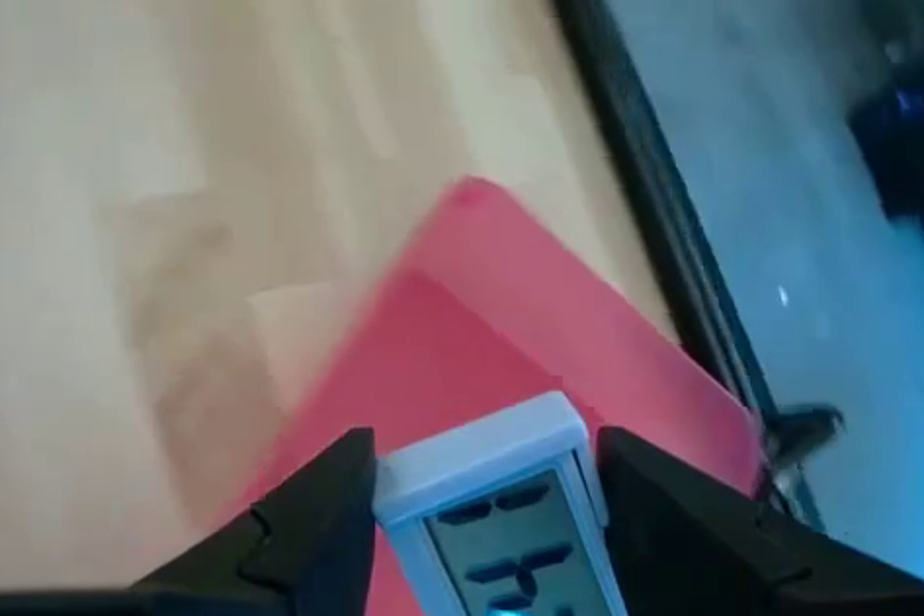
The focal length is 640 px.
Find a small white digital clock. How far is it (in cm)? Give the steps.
Location: (487, 505)
Edges: (417, 595), (604, 546)
Size in the image = √((604 − 417)² + (595 − 546)²) = 193 px
Real size ≈ 3.0 cm
Depth = focal length × real size ÷ size in the image = 640 × 3.0 ÷ 193 = 9.9 cm
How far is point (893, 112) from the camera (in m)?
2.27
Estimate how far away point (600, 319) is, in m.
0.28
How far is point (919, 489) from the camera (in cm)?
198.2
